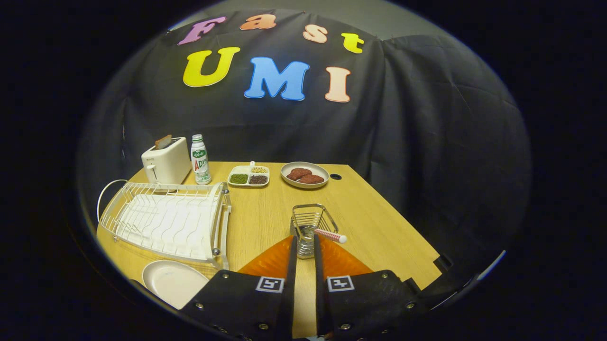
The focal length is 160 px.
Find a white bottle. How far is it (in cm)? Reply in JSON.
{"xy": [199, 150], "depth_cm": 41.5}
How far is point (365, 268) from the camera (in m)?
0.08
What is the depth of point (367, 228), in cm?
40.2
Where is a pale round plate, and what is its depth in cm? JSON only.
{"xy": [317, 169], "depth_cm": 70.9}
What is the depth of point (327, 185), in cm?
62.5
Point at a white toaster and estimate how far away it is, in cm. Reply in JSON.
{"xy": [176, 164], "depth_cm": 39.1}
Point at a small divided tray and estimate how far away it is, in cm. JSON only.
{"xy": [249, 171], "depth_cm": 61.5}
